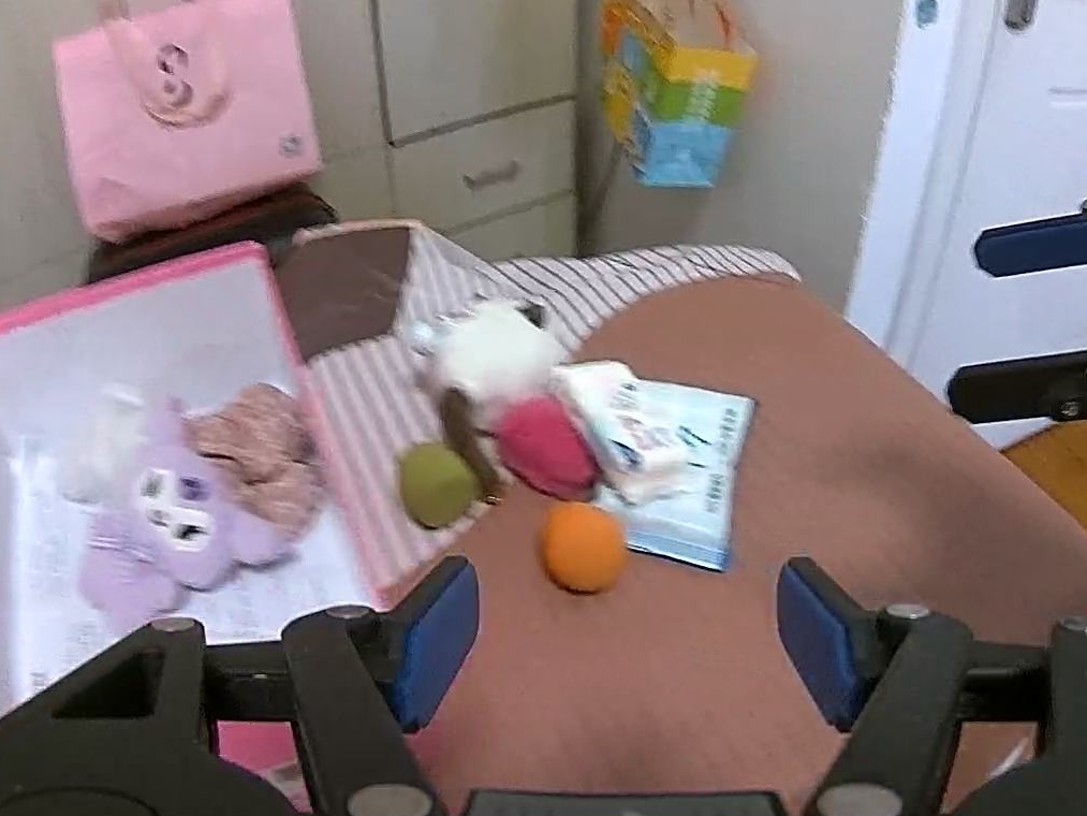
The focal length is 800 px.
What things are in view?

There's a pink bag, a multicoloured hanging bag, a pink-edged box holding a purple plush and a scrunchie, a white plush, a round orange object, a round green object, a light blue packet, drawers and a door.

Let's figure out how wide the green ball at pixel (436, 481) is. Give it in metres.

0.039 m

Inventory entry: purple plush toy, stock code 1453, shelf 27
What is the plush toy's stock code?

The plush toy's stock code is 1453.

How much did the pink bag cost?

Can't tell from the photo.

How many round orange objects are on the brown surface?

Just one.

